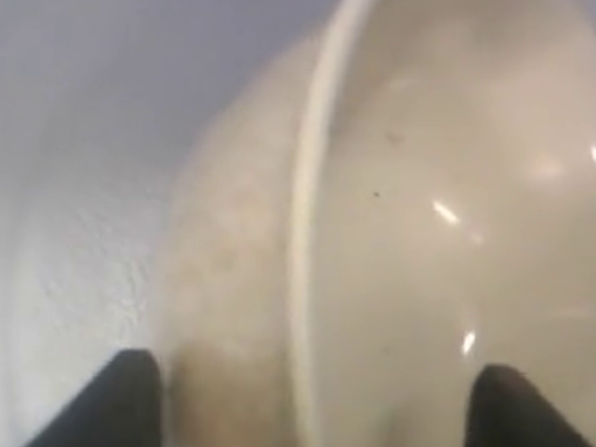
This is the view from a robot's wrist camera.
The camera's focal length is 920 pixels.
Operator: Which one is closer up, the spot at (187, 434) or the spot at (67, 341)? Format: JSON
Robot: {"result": "spot at (187, 434)"}
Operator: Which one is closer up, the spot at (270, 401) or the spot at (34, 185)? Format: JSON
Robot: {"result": "spot at (270, 401)"}
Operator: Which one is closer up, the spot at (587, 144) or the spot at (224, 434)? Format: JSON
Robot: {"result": "spot at (224, 434)"}
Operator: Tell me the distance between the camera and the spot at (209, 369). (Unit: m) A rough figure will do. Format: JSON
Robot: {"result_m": 0.11}
